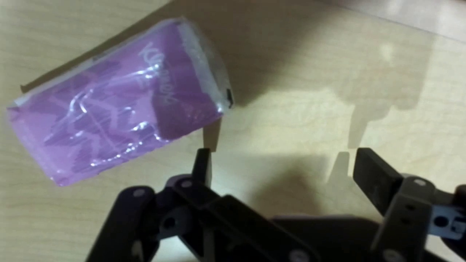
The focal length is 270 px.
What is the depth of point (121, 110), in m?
0.143
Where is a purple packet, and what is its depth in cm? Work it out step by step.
Position in the image: (120, 105)
Edges: (29, 153), (218, 56)
Size in the image = sqrt((218 - 29)^2 + (153 - 56)^2) = 212 px
True size: about 11.7 cm
Distance from the camera = focal length * true size / size in the image = 270 * 11.7 / 212 = 14.9 cm
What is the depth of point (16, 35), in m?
0.148
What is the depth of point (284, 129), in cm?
16.9
